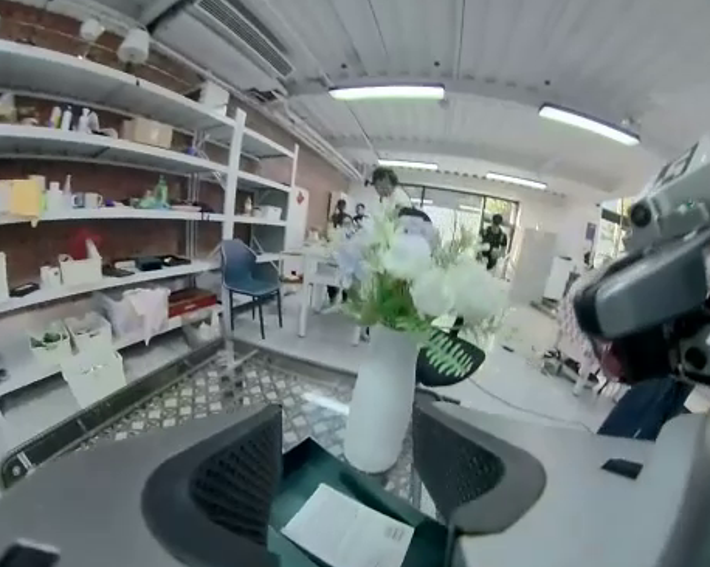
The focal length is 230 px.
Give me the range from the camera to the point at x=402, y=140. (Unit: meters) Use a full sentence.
The distance between the lens and the point at x=402, y=140 is 3.903 meters.

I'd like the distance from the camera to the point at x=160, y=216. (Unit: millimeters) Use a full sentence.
In camera coordinates, the point at x=160, y=216 has a depth of 1291 millimeters.

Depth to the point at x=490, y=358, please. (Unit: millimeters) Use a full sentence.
The camera sees the point at x=490, y=358 at a depth of 2115 millimeters.

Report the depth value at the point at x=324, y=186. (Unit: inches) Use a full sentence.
Relative to the camera, the point at x=324, y=186 sits at a depth of 190.8 inches.

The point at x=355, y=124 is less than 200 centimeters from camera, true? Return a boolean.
False

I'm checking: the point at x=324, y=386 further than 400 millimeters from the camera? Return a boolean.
True

